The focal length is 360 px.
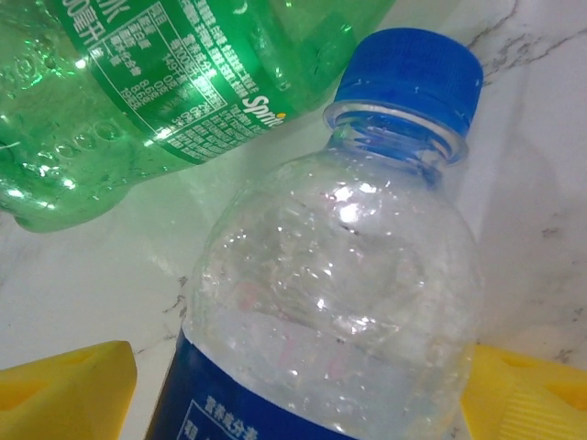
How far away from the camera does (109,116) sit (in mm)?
77

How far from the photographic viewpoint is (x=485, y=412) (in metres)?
0.080

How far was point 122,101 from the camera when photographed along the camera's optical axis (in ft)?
0.242

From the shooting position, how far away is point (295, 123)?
11.6 cm

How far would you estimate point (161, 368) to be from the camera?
4.92 inches

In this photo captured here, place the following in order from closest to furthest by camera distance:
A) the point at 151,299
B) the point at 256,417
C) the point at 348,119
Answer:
the point at 256,417 < the point at 348,119 < the point at 151,299

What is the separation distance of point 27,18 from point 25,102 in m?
0.018

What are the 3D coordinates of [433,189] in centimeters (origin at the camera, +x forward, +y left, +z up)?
(8.5, -3.3, 0.8)

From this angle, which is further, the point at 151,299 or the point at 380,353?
the point at 151,299

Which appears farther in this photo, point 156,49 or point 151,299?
point 151,299

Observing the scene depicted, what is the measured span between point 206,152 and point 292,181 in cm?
2.4

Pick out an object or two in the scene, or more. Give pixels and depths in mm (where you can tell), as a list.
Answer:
- clear bottle [336, 302]
- green bottle [156, 93]: 72 mm

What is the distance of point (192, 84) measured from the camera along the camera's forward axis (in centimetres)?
7.1

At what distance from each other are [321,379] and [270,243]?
1.13 inches

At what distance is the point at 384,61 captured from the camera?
7.9cm

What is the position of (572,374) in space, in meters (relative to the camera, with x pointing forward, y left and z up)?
(0.072, -0.057, -0.031)

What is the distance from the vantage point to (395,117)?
0.079m
